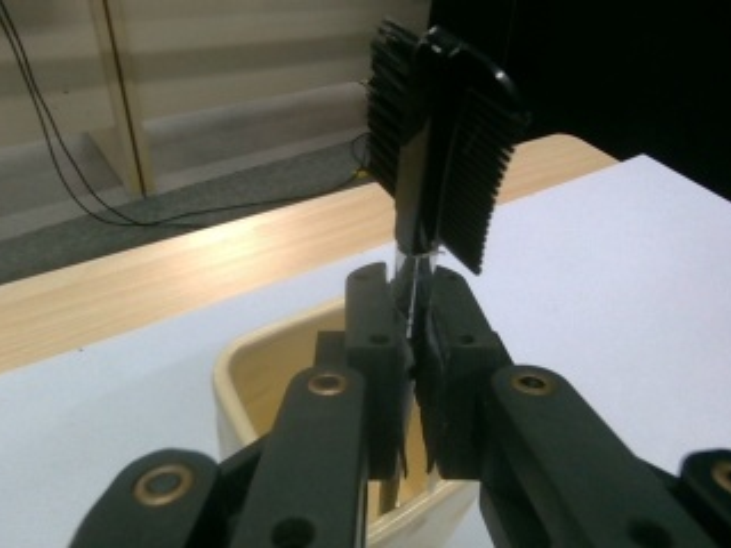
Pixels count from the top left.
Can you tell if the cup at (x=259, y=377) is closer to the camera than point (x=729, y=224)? yep
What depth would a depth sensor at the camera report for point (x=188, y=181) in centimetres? It's 156.8 cm away.
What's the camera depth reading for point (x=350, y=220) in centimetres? The depth is 44.4 cm.
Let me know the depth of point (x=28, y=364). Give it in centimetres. It's 27.2 cm away.
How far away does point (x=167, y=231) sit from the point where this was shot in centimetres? 138.1 cm, roughly.
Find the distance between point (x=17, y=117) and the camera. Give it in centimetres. About 109.8 cm.
